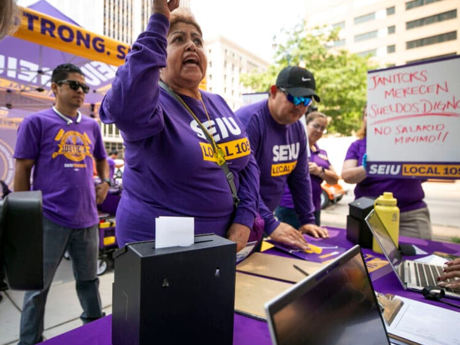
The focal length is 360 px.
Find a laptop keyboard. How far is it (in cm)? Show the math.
Location: (428, 275)
Endpoints: (414, 269), (458, 289)
Apparent size = sqrt((458 - 414)^2 + (289 - 269)^2) = 48 px
True size: about 15.4 cm
Distance from the camera = focal length * true size / apparent size = 360 * 15.4 / 48 = 115.5 cm
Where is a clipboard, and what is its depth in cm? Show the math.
Location: (278, 267)
Endpoints: (237, 265), (329, 261)
Apparent size = sqrt((329 - 237)^2 + (265 - 261)^2) = 92 px
True size: about 29.4 cm
Distance from the camera = focal length * true size / apparent size = 360 * 29.4 / 92 = 115.0 cm
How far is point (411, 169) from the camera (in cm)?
168.7
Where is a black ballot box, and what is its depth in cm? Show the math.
Location: (359, 222)
Endpoints: (359, 197), (359, 245)
Apparent size = 245 - 197 = 48 px
True size: about 19.6 cm
Distance from the camera = focal length * true size / apparent size = 360 * 19.6 / 48 = 147.0 cm
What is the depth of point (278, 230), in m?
1.386
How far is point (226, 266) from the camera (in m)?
0.741
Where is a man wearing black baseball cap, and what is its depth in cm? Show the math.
Location: (283, 153)
Endpoints: (280, 71), (289, 244)
Apparent size = sqrt((289 - 280)^2 + (244 - 71)^2) = 173 px
True size: about 77.5 cm
Distance from the camera = focal length * true size / apparent size = 360 * 77.5 / 173 = 161.3 cm
